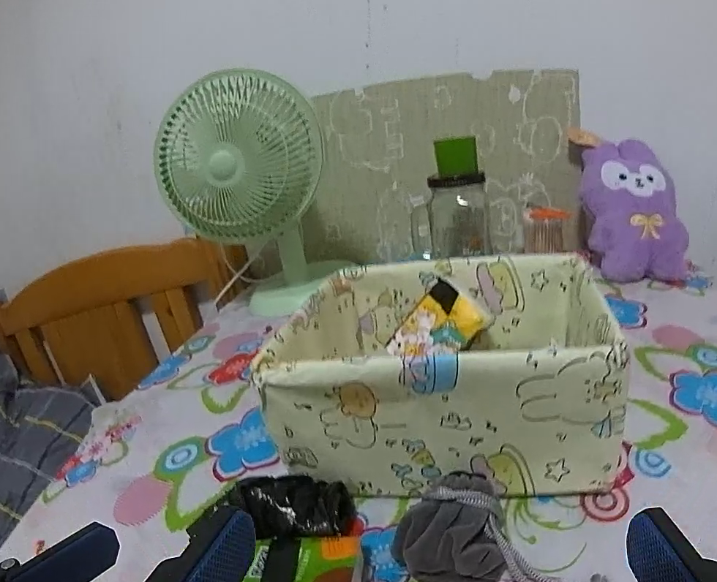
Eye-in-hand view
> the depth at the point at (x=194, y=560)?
7.9 centimeters.
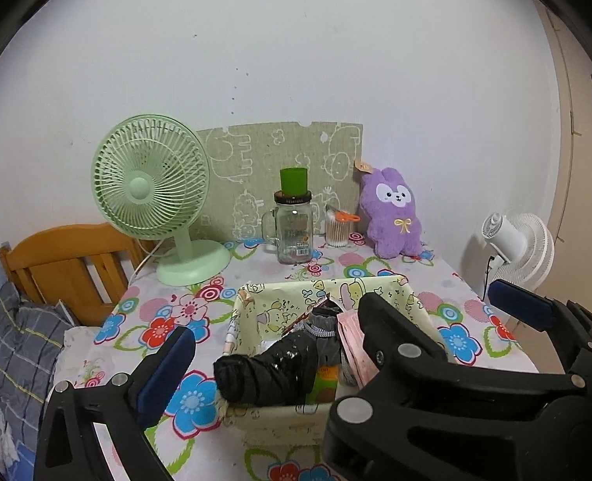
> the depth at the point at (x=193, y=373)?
25.0 centimeters.
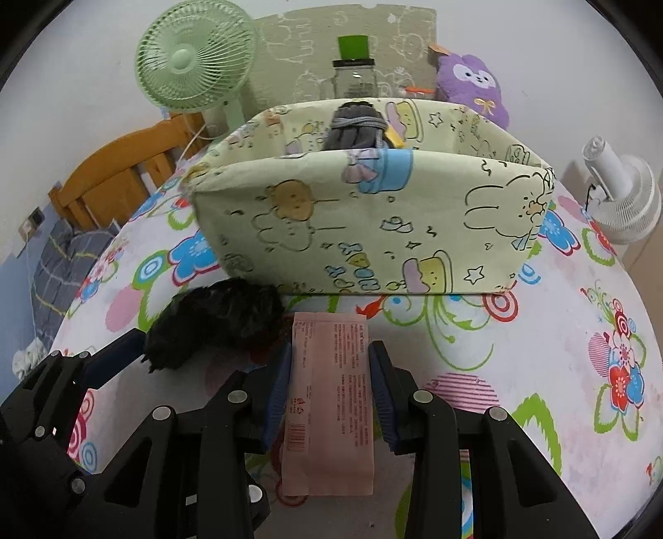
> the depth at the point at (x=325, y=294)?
17.1 centimeters.
